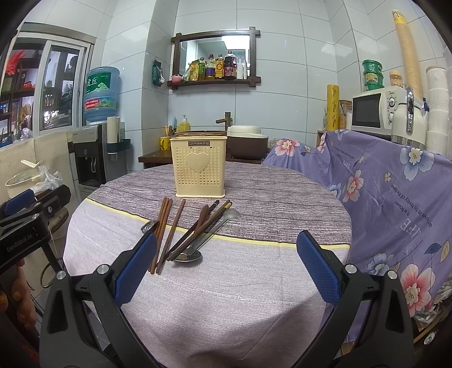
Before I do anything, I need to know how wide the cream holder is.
13.0 centimeters.
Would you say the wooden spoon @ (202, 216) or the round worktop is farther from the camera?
The wooden spoon.
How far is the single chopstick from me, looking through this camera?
29.8 centimeters.
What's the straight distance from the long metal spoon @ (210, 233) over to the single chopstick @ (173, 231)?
7.0 centimeters.
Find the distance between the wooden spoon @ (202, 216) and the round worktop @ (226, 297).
17.8 centimeters.
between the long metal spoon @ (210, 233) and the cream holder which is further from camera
The cream holder.
